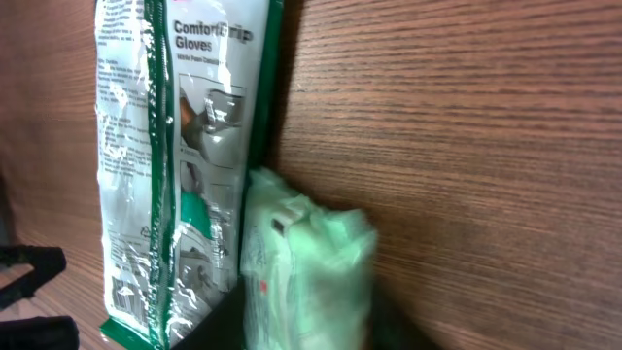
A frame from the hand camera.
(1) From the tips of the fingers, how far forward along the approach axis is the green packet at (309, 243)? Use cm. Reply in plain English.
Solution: It's 2.9 cm.
